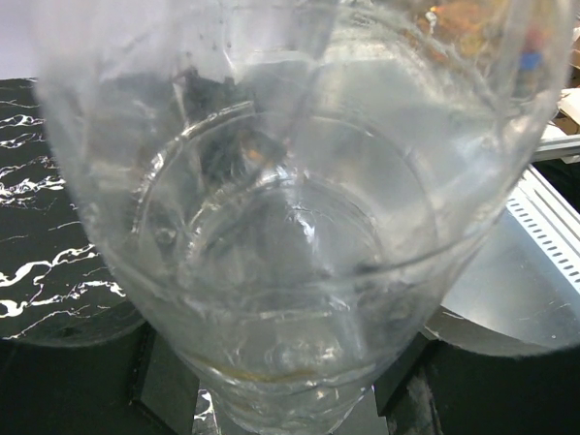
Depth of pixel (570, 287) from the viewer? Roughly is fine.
0.52 metres.
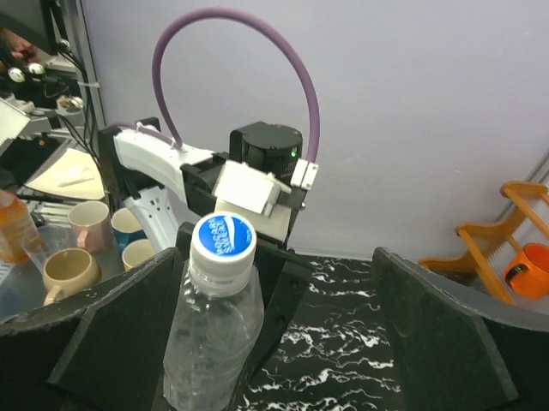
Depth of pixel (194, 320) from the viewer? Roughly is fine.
0.18 metres.
